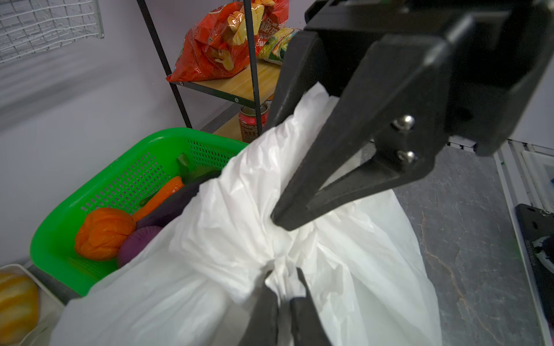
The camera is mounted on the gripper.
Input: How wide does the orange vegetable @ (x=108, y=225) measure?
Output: 61 millimetres
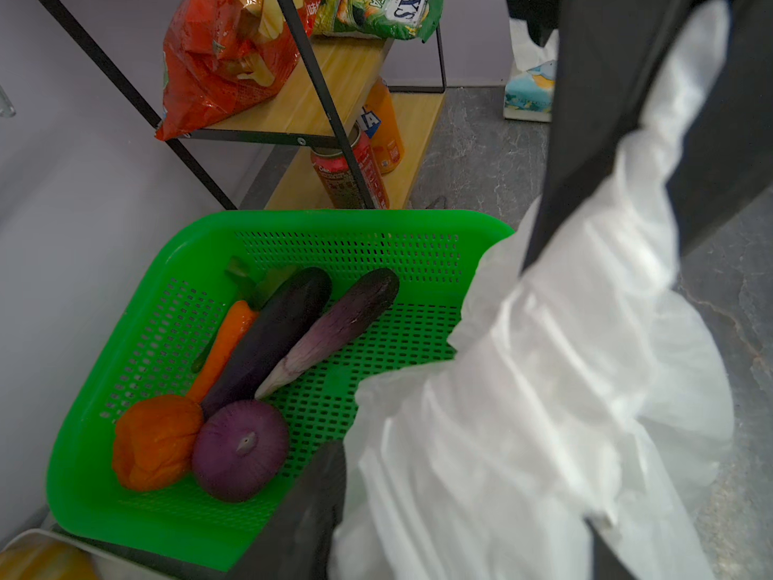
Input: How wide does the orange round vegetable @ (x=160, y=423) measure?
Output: 61 millimetres
